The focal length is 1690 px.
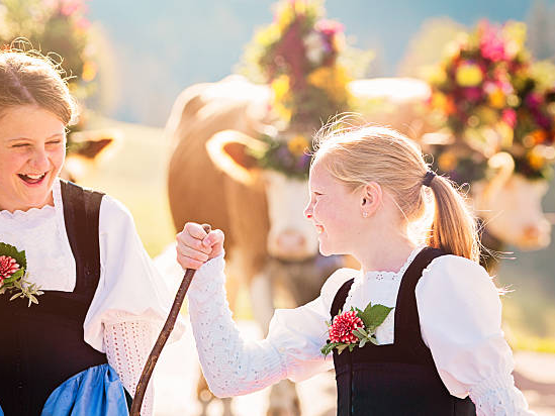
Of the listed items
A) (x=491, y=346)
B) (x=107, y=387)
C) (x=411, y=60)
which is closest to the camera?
(x=491, y=346)

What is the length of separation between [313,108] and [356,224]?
4728 millimetres

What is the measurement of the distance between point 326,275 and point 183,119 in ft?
11.3

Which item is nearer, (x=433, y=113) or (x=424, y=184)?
(x=424, y=184)

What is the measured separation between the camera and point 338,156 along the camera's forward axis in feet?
10.9

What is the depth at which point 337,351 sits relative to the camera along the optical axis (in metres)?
3.33

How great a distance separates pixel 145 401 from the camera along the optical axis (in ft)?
12.5

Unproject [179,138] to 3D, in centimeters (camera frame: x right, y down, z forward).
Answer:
(-62, -44, 1064)

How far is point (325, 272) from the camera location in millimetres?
8014

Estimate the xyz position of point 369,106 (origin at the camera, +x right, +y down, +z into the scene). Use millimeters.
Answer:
(447, -493, 8209)

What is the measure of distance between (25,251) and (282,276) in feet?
15.2

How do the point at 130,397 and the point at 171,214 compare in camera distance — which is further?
the point at 171,214

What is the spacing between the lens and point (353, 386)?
3.22 metres

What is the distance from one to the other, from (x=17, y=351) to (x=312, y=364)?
62 centimetres

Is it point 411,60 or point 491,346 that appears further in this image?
point 411,60

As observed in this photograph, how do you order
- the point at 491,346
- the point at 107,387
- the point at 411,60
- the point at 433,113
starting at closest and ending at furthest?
the point at 491,346 → the point at 107,387 → the point at 433,113 → the point at 411,60

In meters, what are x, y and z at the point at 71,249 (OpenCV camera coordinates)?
(-0.45, 0.09, 3.65)

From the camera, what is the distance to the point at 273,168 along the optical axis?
786 cm

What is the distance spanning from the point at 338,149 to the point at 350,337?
38 cm

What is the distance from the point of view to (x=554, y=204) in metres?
40.0

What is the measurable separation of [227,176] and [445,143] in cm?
118

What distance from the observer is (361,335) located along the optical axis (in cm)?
319

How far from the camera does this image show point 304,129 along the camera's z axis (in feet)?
26.5
